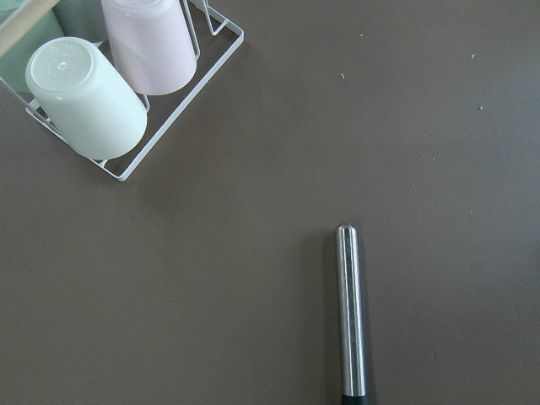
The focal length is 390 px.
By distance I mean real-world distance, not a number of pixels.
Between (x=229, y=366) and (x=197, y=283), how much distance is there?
92 millimetres

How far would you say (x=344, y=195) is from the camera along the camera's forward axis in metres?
0.45

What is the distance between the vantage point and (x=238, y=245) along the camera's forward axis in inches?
16.94

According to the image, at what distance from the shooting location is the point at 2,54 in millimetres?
273

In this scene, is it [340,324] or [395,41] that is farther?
[395,41]

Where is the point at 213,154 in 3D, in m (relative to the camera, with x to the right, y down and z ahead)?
(-0.066, -0.057, 0.448)

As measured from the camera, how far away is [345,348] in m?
0.40

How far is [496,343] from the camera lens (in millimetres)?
430

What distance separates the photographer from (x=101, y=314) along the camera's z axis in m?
0.41

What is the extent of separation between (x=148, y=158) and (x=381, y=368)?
0.34 metres

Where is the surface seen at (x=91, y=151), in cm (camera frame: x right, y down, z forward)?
(-15.5, -4.6, 34.0)

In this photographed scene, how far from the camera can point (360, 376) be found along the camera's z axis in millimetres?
394

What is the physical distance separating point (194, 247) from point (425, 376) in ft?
0.93

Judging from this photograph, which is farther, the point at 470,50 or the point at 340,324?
the point at 470,50

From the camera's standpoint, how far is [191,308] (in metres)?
0.41

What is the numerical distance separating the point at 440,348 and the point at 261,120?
1.061 feet

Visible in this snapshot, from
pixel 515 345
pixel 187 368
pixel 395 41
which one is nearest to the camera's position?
pixel 187 368

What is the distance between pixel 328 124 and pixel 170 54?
20.6 centimetres

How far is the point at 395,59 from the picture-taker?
1.611ft

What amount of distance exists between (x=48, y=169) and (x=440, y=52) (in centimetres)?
48.9

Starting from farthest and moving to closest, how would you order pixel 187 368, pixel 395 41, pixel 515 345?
pixel 395 41, pixel 515 345, pixel 187 368

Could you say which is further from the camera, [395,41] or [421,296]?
[395,41]

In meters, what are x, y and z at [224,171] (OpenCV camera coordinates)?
(-0.053, -0.037, 0.446)
